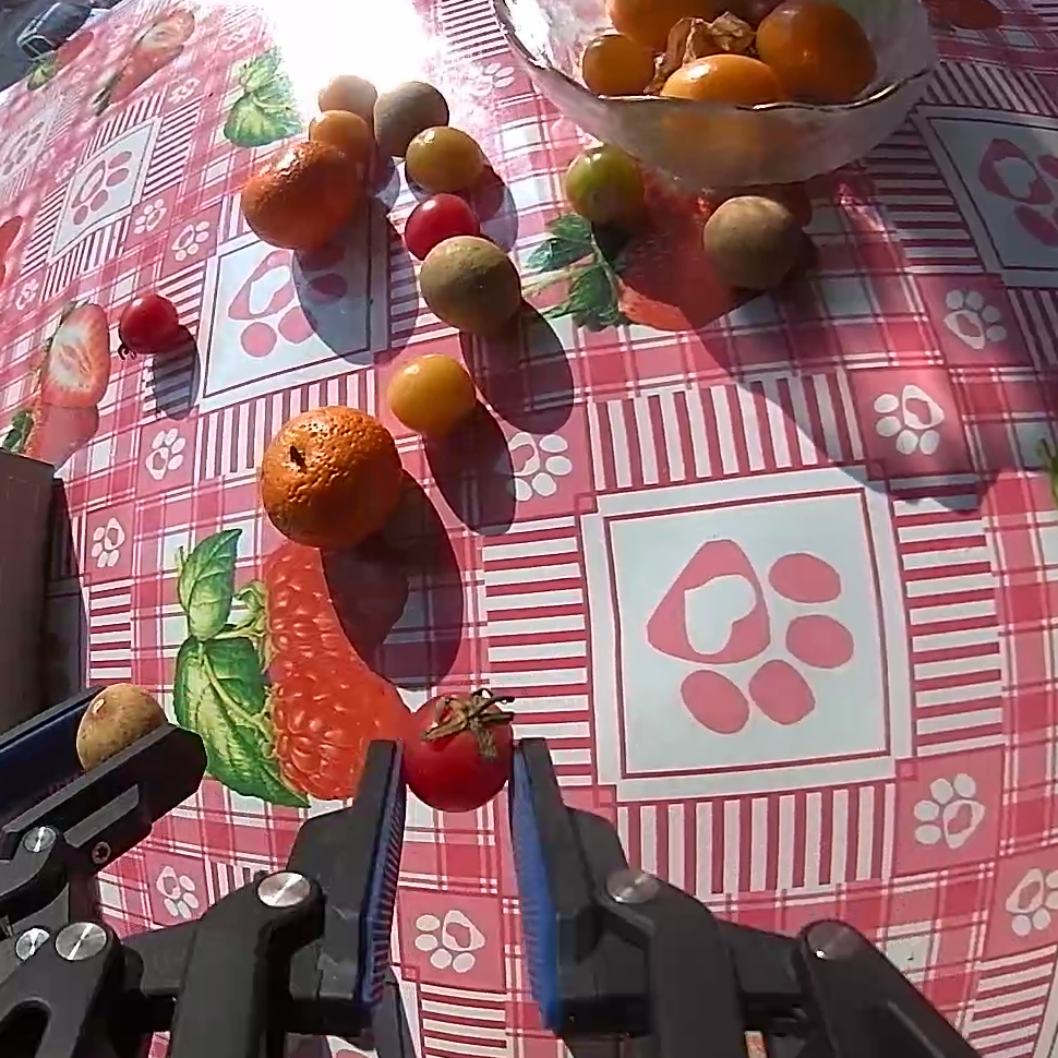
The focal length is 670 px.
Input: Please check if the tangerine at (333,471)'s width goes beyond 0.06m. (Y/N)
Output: N
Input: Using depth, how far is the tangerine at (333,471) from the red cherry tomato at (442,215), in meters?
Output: 0.081
